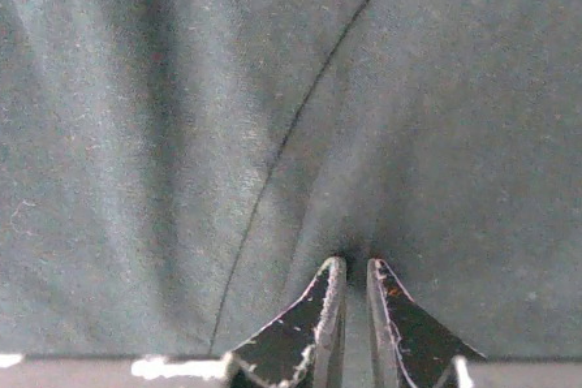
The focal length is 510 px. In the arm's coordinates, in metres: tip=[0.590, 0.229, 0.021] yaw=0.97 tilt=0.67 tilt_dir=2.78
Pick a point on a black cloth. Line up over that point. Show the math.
Black cloth: at (525, 81)
Where the gripper would land: (354, 269)
Gap right in the image ~ 0.045 m
Gap up in the image ~ 0.053 m
Image right, in the arm's axes = (cos(yaw), sin(yaw)) = (cos(0.97), sin(0.97)) = (0.565, 0.825)
Image up, in the arm's axes = (-sin(yaw), cos(yaw)) = (-0.825, 0.565)
Move = gap right * image right + gap up * image up = 0.045 * (0.565, 0.825) + 0.053 * (-0.825, 0.565) = (-0.018, 0.067) m
Target = tip + move = (0.590, 0.229) + (-0.018, 0.067) = (0.572, 0.296) m
Length of the move = sqrt((-0.018)**2 + 0.067**2) = 0.069 m
Lined up already (within 0.02 m)? 0.069 >= 0.02, so no
